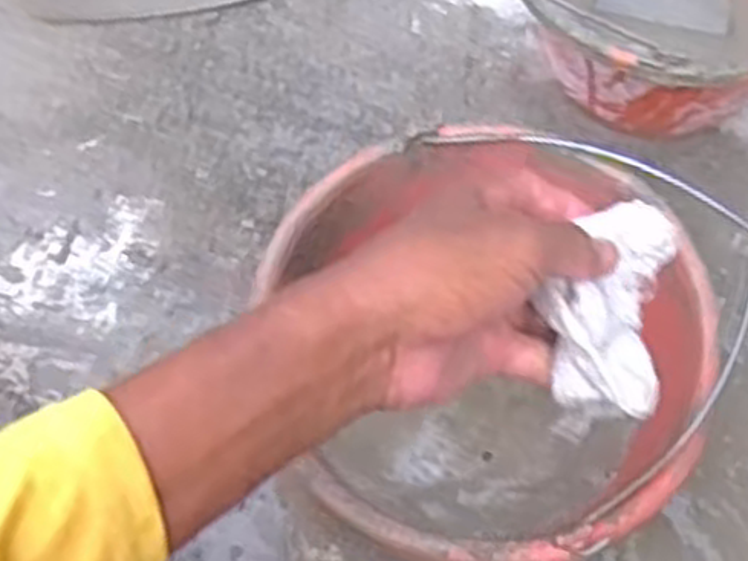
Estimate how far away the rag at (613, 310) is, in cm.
45.5
